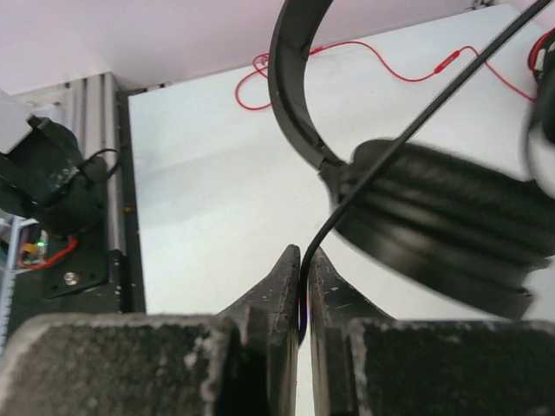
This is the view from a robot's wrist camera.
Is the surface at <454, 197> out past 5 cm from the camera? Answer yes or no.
yes
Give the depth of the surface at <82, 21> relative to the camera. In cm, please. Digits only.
59.3
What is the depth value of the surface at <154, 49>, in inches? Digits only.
25.8
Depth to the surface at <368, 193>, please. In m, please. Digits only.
0.113
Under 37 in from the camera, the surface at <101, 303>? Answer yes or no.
yes
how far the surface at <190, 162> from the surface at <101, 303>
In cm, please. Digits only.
21.0
